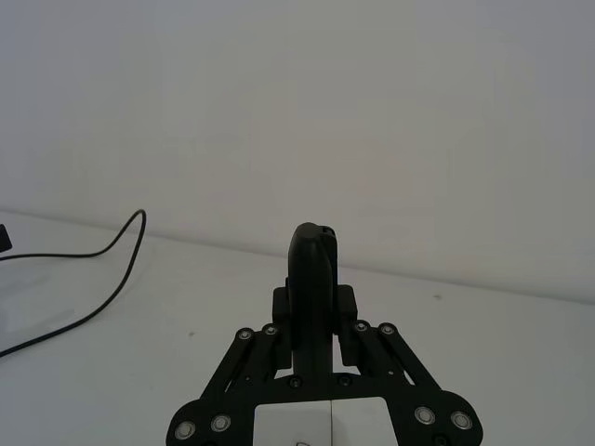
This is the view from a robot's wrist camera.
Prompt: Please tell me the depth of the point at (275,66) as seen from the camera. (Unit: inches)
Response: approx. 18.3 inches

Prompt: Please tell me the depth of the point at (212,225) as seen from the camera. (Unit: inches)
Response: approx. 23.5 inches

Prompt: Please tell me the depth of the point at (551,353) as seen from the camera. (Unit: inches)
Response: approx. 15.6 inches

